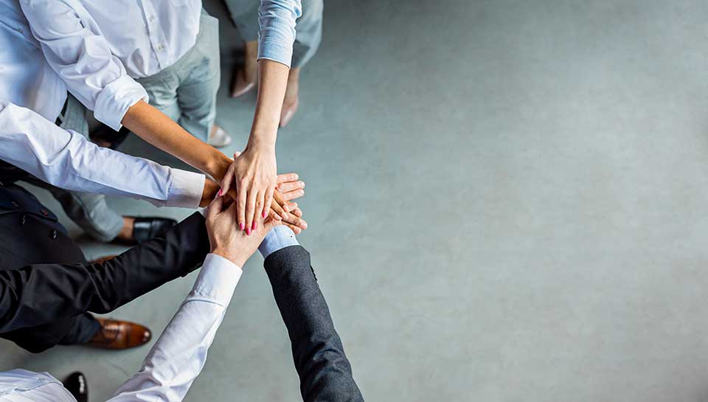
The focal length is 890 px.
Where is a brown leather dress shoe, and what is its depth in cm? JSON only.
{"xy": [119, 335], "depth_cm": 296.5}
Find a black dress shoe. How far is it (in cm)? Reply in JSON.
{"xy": [150, 227], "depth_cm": 317.4}
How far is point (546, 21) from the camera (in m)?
3.671
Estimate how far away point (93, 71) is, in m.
2.411
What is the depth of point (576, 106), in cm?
344.3
